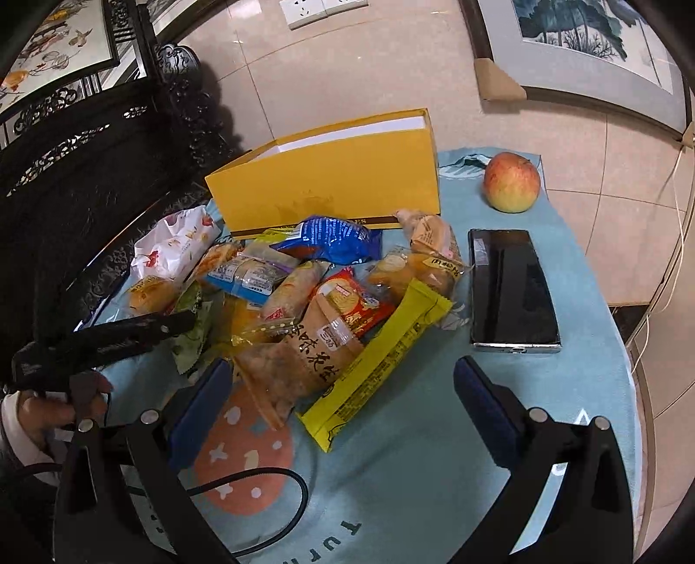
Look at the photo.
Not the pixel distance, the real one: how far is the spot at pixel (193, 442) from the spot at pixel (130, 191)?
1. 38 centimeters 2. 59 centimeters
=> 2. 59 centimeters
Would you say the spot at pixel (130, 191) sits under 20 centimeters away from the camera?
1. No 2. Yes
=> 1. No
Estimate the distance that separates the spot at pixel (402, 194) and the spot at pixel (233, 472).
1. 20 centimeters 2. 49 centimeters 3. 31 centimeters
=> 3. 31 centimeters
